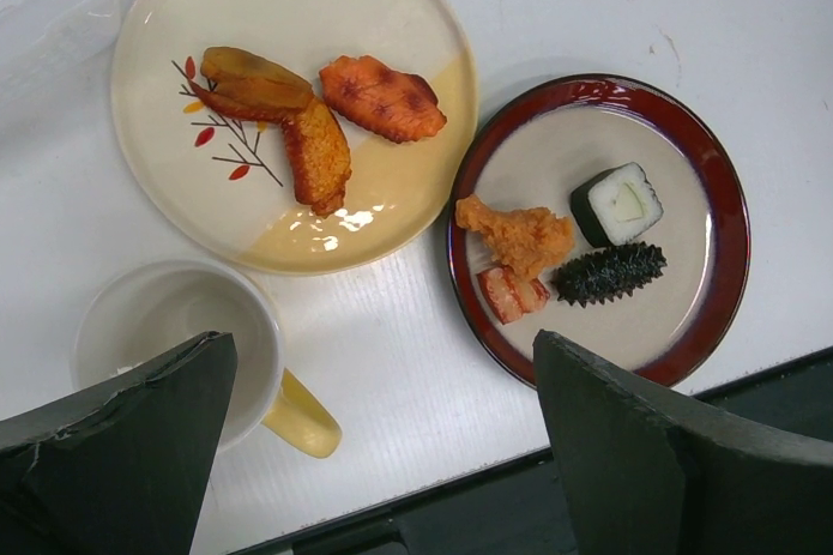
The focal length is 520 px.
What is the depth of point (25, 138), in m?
0.288
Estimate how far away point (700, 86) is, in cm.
35.5
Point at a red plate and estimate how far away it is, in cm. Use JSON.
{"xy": [729, 227], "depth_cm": 33.7}
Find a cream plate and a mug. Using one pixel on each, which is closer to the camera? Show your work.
Cream plate: pixel (399, 35), depth ≈ 31.5 cm
Mug: pixel (160, 323), depth ≈ 22.5 cm
Comparison: 22.5 < 31.5
Closer to the camera: mug
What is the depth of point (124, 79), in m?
0.288
